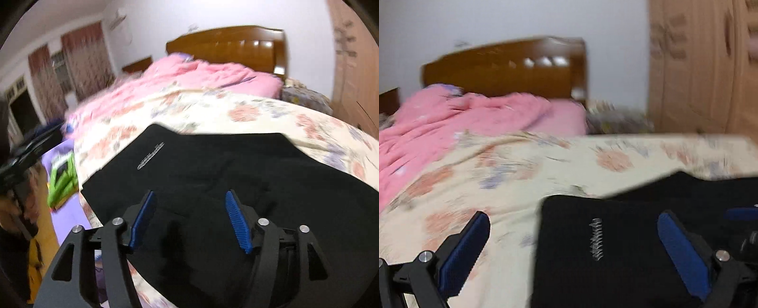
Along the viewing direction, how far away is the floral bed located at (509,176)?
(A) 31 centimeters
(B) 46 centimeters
B
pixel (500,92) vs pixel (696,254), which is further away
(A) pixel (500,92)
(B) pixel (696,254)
A
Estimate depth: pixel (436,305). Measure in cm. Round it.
4 centimeters.
